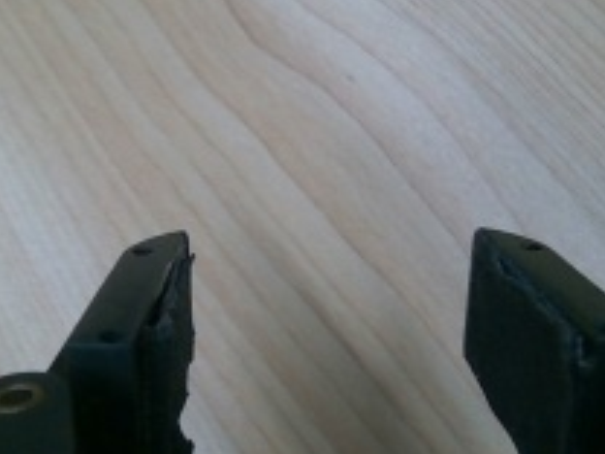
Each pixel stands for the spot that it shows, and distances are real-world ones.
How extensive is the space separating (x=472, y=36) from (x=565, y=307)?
87 mm

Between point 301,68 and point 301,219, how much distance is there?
36 millimetres

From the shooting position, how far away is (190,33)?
149mm

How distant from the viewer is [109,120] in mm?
144

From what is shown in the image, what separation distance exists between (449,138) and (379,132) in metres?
0.015

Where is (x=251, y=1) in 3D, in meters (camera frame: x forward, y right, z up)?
(0.150, -0.012, 0.053)

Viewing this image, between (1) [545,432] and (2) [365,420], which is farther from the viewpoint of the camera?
(2) [365,420]

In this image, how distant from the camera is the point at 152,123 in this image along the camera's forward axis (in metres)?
0.143

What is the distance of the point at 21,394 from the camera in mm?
65

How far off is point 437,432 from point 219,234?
60mm

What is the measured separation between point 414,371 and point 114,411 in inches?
2.83

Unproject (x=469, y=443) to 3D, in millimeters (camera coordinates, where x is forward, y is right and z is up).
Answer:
(122, 32, -42)

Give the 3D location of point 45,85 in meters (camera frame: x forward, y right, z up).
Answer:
(0.147, -0.061, 0.033)

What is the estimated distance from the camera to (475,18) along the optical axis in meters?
0.145

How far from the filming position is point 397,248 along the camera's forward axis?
0.132 m

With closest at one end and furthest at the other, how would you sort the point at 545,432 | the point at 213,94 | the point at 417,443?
1. the point at 545,432
2. the point at 417,443
3. the point at 213,94

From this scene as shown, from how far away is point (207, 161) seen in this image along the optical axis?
0.140 m

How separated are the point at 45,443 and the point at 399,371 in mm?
81

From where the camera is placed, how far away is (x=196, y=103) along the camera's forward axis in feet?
0.472

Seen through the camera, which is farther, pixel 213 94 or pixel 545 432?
pixel 213 94

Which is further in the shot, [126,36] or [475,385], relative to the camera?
[126,36]

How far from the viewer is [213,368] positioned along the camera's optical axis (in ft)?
0.420

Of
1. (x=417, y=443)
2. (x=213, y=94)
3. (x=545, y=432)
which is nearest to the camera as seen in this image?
(x=545, y=432)
